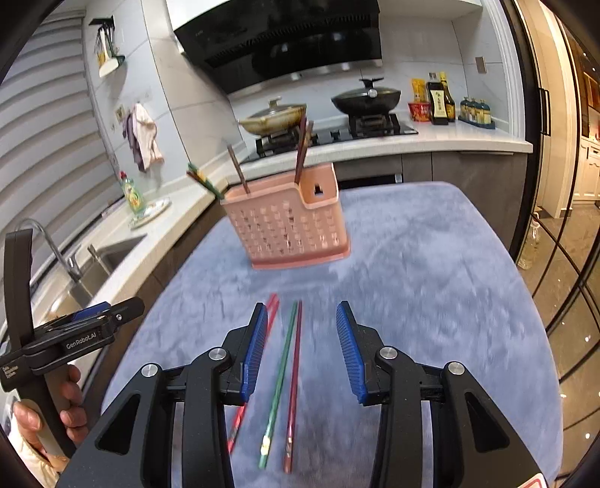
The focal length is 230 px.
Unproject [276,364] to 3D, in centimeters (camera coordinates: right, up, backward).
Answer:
(-3.1, -13.9, -26.4)

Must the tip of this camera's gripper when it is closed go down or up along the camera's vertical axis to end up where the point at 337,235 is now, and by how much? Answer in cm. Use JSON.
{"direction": "up", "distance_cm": 6.3}

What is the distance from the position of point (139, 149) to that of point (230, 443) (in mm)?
1079

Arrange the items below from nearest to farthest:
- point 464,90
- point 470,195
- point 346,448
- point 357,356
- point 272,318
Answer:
point 357,356, point 346,448, point 272,318, point 470,195, point 464,90

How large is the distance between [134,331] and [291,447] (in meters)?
0.456

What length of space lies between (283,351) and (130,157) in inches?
45.28

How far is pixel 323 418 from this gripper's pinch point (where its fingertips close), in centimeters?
15.2

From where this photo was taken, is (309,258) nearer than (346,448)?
No

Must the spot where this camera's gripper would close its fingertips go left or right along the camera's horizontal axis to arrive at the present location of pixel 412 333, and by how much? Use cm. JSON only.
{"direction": "right", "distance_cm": 13.0}

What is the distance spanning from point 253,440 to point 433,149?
0.898 m

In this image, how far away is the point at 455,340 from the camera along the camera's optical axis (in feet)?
0.695

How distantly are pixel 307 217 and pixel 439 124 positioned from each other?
3.183 feet

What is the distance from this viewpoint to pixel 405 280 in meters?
0.307

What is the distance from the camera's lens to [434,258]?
0.322 metres

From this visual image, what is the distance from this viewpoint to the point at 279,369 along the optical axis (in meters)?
0.256

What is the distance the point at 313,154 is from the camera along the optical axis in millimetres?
761

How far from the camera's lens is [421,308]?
26.4 cm

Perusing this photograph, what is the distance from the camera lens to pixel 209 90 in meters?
0.945

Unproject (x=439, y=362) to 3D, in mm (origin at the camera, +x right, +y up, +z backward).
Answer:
(151, -120, -200)

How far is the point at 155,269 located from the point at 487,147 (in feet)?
3.808

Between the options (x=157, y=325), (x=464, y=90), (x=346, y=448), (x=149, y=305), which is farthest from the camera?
(x=464, y=90)

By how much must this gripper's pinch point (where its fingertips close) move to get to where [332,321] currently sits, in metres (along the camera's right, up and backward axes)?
(0.040, -0.054, -0.164)

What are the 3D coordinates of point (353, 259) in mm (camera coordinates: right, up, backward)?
(86, -11, -377)

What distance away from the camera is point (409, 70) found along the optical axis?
0.885 metres

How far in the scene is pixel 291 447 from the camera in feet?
0.566

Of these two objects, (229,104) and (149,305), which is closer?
(149,305)

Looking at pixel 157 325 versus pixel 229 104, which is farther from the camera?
pixel 229 104
